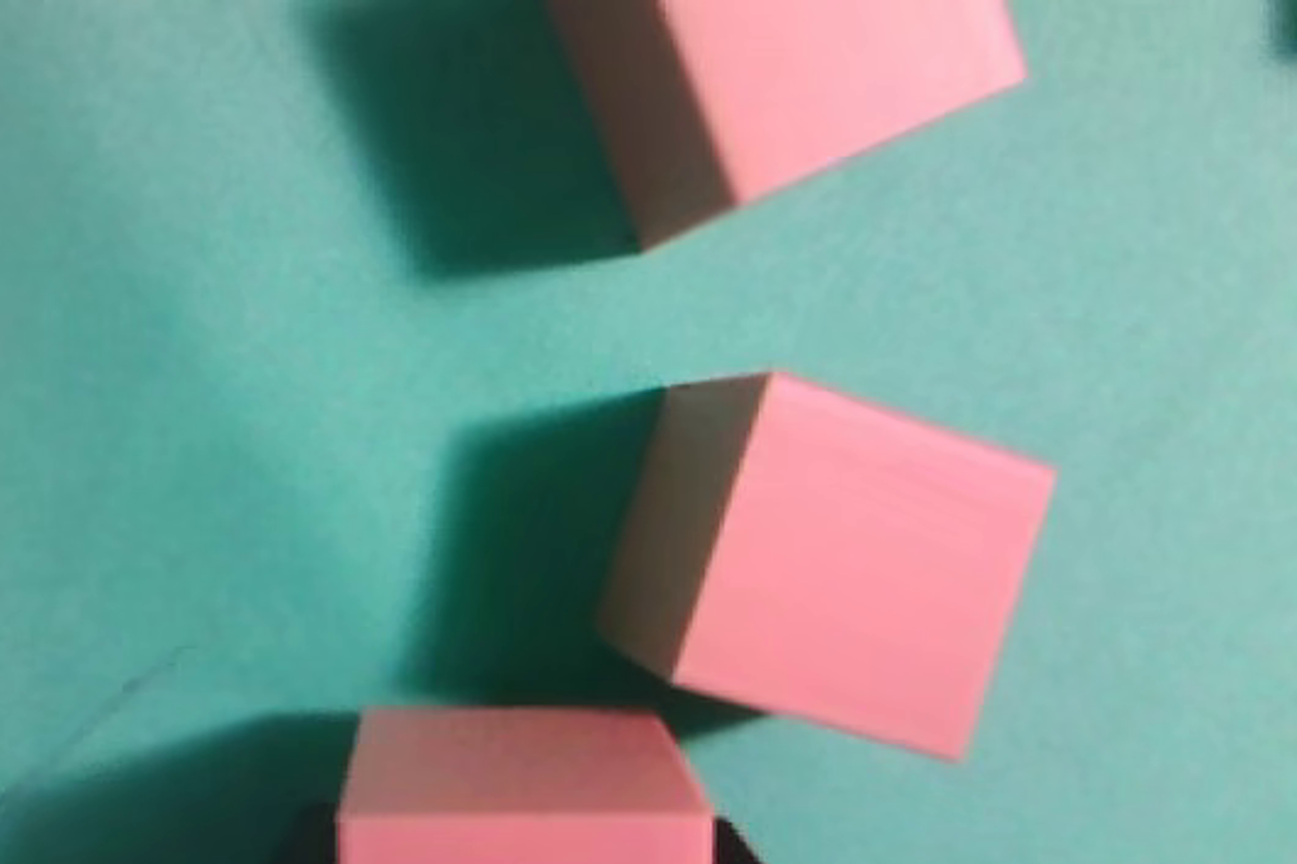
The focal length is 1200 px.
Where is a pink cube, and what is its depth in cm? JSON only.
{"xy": [821, 561], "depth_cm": 11.0}
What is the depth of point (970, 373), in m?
0.143
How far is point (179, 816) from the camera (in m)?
0.131
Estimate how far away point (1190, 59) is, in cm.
14.4
